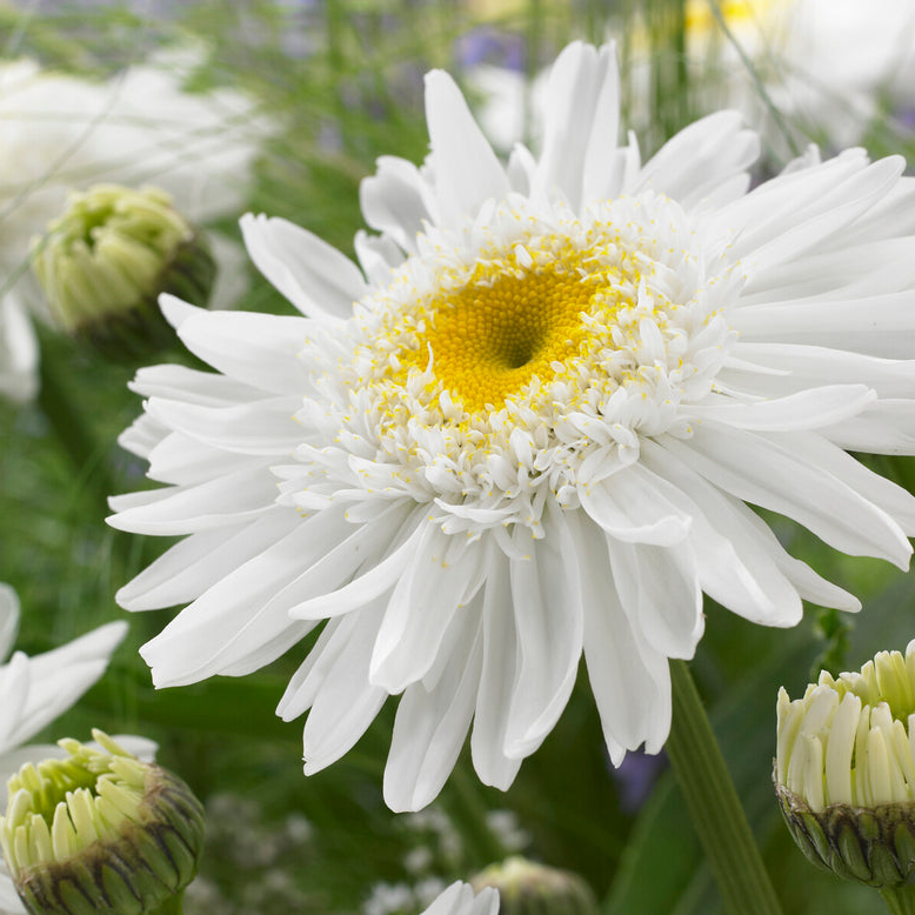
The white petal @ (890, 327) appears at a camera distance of 0.21 m.
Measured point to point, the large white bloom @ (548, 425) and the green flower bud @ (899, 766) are 0.05 m apart.
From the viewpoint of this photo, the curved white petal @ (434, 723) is 0.21 m away.
